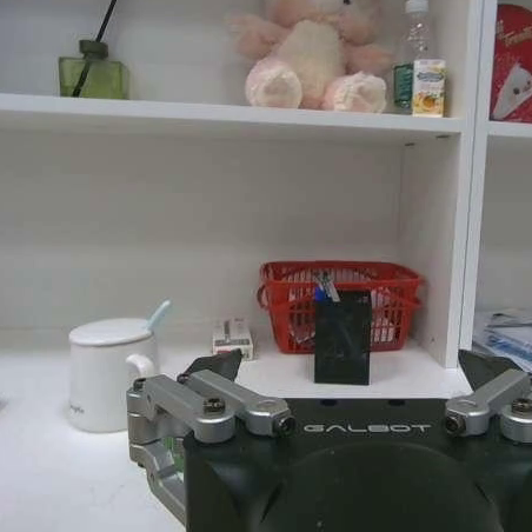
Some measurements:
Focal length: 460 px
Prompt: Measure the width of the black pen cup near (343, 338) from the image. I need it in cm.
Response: 6.9cm

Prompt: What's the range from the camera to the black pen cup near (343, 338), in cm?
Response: 57.7cm

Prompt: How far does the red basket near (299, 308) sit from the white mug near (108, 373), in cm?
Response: 28.1cm

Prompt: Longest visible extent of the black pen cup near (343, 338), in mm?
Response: 125mm

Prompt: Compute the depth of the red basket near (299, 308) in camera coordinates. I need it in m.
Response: 0.669m

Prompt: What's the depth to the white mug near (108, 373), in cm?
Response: 45.3cm

